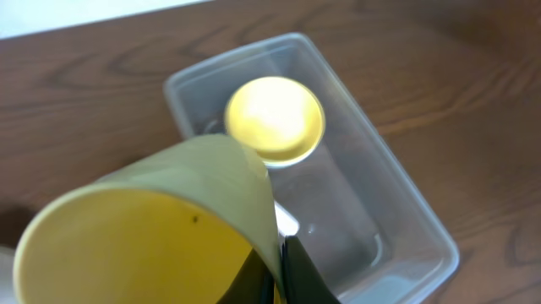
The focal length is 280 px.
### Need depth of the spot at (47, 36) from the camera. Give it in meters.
0.422 m

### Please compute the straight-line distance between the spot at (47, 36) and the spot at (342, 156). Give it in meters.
0.488 m

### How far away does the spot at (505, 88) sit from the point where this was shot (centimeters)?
47.6 cm

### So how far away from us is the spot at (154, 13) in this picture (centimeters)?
45.9 cm

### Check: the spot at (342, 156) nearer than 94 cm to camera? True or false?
true

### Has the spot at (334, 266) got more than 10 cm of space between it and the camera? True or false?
true

